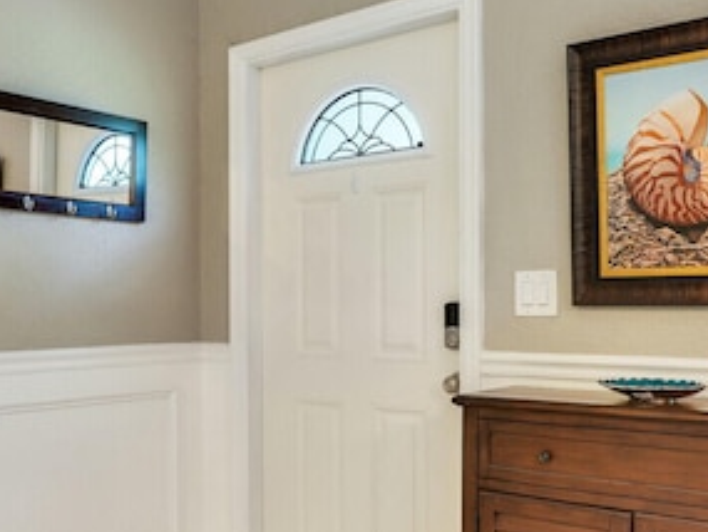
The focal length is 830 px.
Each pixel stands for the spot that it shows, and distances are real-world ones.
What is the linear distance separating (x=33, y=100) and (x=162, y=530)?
1.55 metres

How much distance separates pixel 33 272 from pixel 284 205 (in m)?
0.88

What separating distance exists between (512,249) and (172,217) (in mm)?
1326

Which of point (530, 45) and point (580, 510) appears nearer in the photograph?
point (580, 510)

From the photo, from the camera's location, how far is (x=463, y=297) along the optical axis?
8.04 feet

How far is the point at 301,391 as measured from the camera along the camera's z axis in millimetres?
2930

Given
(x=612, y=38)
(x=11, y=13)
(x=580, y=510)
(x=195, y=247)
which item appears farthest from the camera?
(x=195, y=247)

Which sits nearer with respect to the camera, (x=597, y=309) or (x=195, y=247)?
(x=597, y=309)

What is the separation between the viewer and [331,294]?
2.86 meters

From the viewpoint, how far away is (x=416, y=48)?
2668 mm

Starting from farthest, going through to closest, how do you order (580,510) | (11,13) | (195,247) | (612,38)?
(195,247) > (11,13) > (612,38) > (580,510)

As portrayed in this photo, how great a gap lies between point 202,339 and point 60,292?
1.99 feet

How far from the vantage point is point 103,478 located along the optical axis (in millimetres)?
2811

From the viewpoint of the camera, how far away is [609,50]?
221 centimetres

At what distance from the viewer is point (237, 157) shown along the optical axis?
10.0ft

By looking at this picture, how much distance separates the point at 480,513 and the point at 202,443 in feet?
4.66

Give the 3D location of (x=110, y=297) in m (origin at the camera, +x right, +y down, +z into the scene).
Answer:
(-0.84, 0.11, 2.86)

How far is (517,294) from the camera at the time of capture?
2355 mm

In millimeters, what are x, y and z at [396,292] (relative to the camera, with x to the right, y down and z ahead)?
(137, 88, 2691)

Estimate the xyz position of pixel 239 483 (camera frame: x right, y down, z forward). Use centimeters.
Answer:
(-42, 80, 300)

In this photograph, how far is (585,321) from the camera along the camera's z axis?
7.34 feet

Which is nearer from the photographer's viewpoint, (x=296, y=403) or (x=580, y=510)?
(x=580, y=510)

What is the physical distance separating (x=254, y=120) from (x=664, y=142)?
4.95ft
